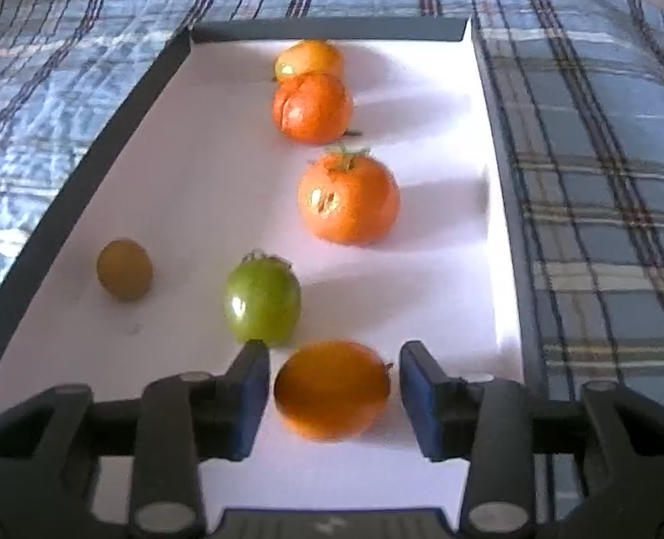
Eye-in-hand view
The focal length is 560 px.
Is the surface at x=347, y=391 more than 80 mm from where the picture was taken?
Yep

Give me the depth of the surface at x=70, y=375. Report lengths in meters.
0.19 m

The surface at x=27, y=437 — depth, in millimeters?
76 mm

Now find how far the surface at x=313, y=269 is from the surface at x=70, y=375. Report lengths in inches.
4 in

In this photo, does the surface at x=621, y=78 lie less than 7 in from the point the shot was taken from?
Nope

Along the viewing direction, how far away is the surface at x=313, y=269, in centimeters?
22 cm

